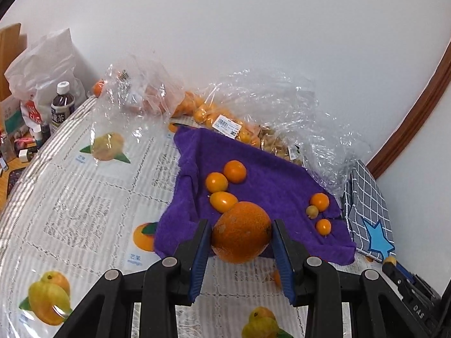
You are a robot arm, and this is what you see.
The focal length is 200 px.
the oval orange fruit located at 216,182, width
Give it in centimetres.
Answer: ~3.4 centimetres
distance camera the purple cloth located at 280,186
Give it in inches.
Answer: ~16.1 inches
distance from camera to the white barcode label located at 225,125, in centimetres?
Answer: ~43.4 centimetres
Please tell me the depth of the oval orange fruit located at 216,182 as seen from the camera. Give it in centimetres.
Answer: ~29.2 centimetres
